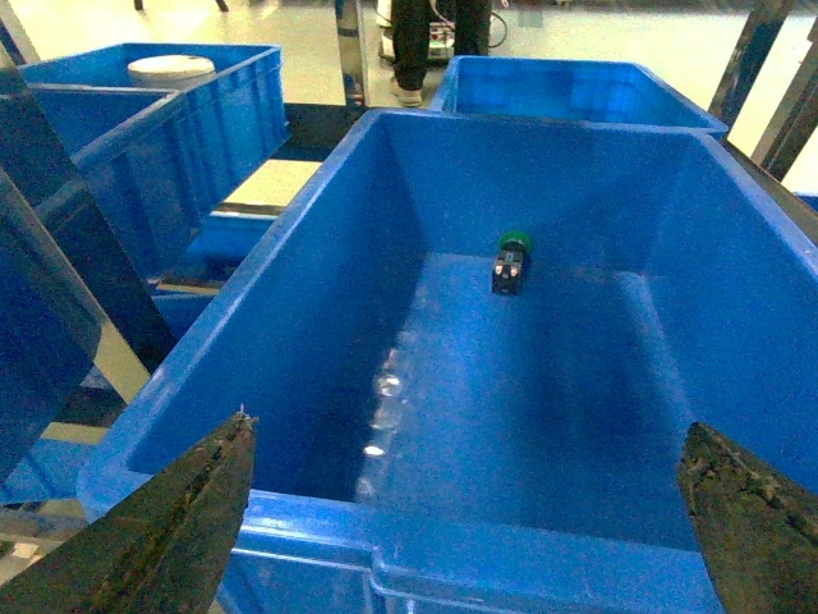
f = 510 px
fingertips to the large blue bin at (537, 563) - 3.4 inches
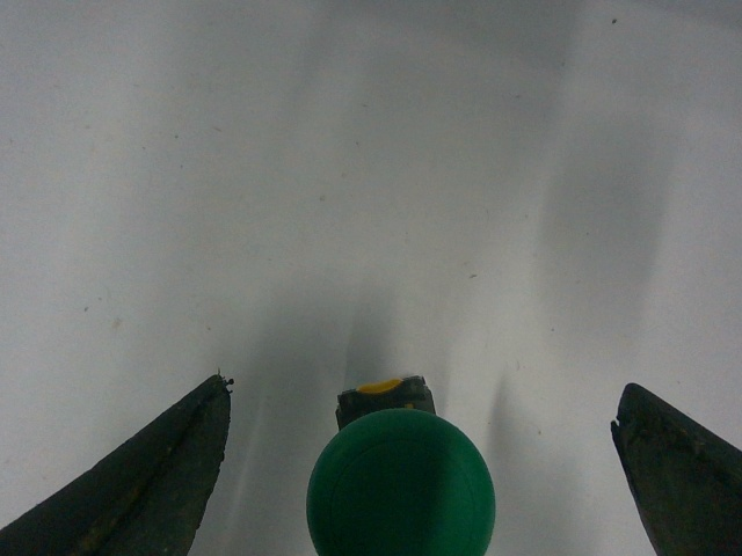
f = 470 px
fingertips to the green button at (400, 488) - 0.8 inches
